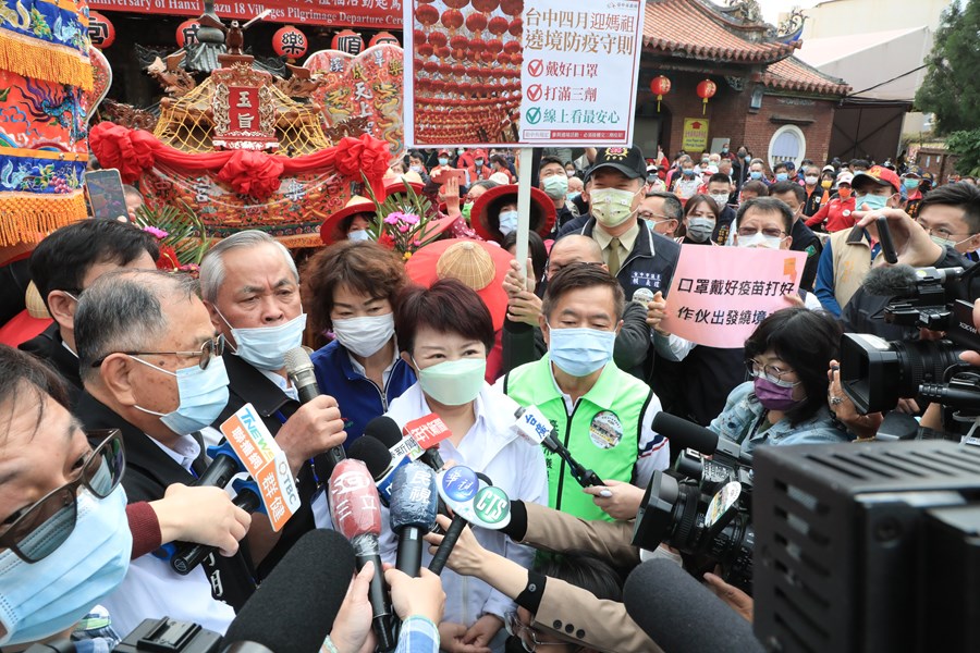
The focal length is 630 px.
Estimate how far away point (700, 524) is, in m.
1.494
